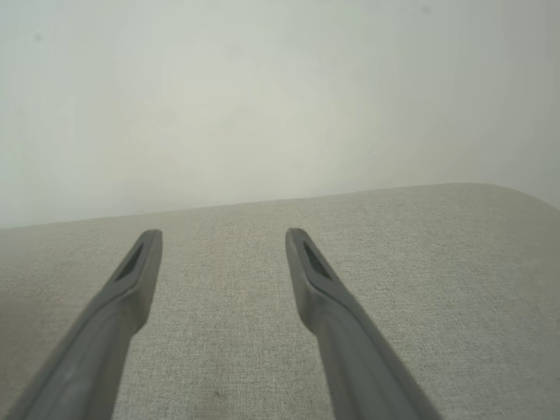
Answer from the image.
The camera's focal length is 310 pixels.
Is the point at x=248, y=162 further back in the scene than the point at x=147, y=46?
yes

the depth at the point at x=336, y=114 (cm)?
Its depth is about 47.8 cm.

does the point at x=301, y=178 exceed 30 cm in distance from the camera
yes

Distance of the point at x=336, y=114 relative to the point at x=507, y=338 (cm)?
35.5 cm or so.

what is distance of the point at x=368, y=133 to the camera
Answer in cm.
The camera is 49.4 cm from the point at x=368, y=133.

distance camera the point at x=507, y=338
Answer in cm.
20.2 cm or so.

